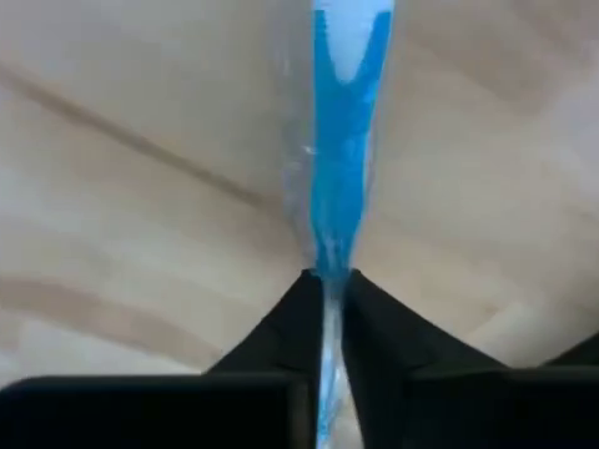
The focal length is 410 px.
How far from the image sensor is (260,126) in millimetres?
98

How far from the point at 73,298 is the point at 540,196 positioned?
0.488 ft

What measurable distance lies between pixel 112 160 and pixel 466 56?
0.291 feet

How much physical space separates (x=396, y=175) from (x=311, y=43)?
1.58 inches

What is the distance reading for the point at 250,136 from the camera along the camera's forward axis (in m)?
0.100

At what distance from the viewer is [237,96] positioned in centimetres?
9.4

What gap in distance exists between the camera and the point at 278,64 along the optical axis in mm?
88

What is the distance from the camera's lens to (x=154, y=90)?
0.093 meters

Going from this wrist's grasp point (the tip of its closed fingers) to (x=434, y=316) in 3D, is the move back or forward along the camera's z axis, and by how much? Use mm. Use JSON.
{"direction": "forward", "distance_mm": 32}

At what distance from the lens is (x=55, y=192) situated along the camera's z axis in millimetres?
111

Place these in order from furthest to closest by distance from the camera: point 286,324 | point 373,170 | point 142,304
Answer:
point 142,304 > point 373,170 > point 286,324

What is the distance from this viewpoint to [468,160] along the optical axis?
0.104 metres

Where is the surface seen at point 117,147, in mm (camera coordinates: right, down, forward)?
(-46, -19, 102)

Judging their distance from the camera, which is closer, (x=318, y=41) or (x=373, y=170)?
(x=318, y=41)

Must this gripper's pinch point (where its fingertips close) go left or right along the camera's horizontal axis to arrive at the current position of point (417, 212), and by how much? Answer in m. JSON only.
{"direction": "right", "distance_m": 0.023}

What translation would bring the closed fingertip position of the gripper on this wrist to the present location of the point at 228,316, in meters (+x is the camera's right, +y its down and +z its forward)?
(-0.035, 0.014, 0.032)

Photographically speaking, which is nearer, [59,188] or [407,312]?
[407,312]

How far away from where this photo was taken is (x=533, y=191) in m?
0.109

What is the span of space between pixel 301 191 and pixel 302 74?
31 mm

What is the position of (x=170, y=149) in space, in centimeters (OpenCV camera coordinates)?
(-3.3, -1.9, 10.2)

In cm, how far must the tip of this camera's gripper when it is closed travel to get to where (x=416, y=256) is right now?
3.0

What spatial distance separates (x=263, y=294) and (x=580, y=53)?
0.348 ft

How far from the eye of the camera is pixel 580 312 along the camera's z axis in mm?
140

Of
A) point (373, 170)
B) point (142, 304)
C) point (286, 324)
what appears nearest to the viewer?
point (286, 324)

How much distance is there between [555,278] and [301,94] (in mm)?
102

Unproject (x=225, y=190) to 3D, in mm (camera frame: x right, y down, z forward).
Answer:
(-20, -9, 110)

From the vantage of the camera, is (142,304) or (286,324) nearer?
(286,324)
